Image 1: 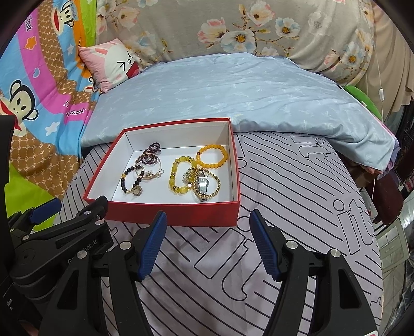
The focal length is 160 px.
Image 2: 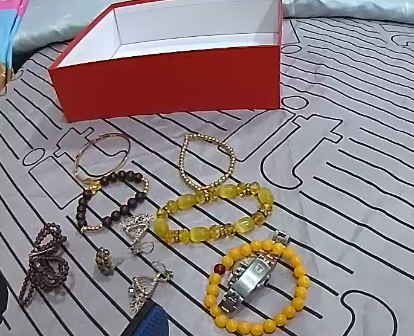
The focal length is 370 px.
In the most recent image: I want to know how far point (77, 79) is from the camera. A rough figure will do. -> approximately 348 mm
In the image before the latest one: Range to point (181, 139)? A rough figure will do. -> approximately 324 mm
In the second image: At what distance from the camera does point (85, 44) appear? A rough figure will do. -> approximately 415 mm
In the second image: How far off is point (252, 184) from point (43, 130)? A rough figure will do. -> approximately 250 mm
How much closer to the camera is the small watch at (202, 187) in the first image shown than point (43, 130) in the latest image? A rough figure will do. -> 141 mm
